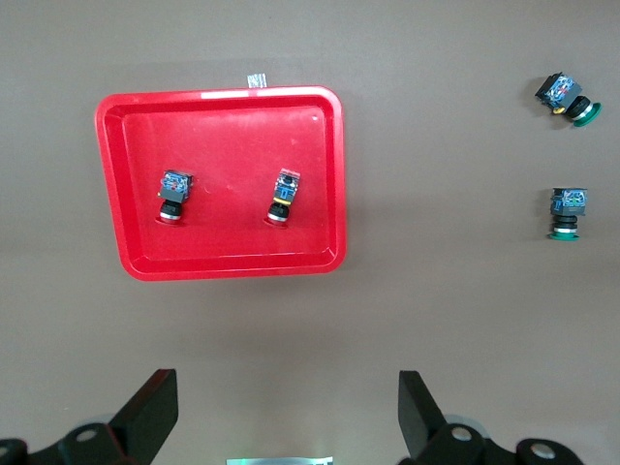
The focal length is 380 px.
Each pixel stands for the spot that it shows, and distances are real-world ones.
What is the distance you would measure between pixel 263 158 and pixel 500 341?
1.618 feet

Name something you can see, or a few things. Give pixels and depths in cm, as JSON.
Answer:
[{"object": "red tray", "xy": [222, 272], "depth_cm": 55.7}]

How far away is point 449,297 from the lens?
0.607 m

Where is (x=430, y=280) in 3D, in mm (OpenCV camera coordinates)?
(188, 70, 598)

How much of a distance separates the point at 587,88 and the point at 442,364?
0.475 meters

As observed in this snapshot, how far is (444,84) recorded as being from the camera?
523 mm

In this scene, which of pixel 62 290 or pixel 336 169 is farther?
pixel 62 290

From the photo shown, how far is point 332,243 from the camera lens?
56.6 centimetres

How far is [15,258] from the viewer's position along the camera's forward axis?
569 millimetres

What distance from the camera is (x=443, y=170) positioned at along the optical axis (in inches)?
21.82

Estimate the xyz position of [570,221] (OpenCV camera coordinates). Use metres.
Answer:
(0.383, -0.023, 0.554)

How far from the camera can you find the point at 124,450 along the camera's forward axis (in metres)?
0.101

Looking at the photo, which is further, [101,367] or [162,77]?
[101,367]

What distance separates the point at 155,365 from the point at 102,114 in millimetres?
400

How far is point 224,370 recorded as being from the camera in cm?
63.0

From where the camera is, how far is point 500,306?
0.614m

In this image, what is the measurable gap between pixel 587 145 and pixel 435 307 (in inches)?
13.01

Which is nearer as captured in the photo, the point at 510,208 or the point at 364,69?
the point at 364,69
